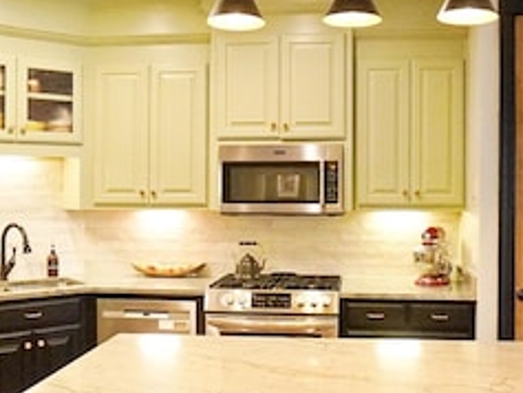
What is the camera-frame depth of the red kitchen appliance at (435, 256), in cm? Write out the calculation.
Edges: (430, 225), (434, 287)
Physical span parallel to the image plane ≈ 38.7 cm
Span in the image = sqrt((434 - 430)^2 + (287 - 225)^2) = 62 px
Focal length ≈ 740 px
Distance from the camera = focal length * physical span / span in the image = 740 * 38.7 / 62 = 461.9 cm
